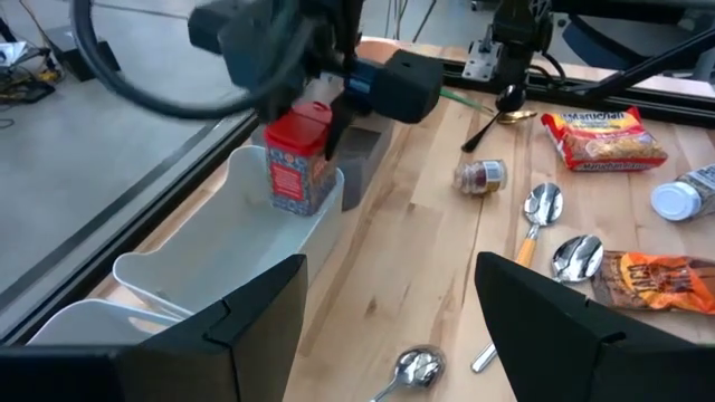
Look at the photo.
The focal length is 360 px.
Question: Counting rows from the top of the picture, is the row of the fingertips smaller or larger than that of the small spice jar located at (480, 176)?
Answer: larger

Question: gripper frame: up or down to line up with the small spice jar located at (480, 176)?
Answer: down

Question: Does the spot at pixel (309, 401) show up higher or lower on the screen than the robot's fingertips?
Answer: lower

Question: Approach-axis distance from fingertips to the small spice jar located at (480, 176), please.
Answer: 13.3 in

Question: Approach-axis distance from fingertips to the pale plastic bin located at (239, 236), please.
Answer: 11.1 in

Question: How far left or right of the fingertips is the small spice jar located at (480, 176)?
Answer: right by 5.4 in

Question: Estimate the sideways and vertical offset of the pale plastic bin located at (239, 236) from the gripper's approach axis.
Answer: left by 5.9 in; down by 4.8 in

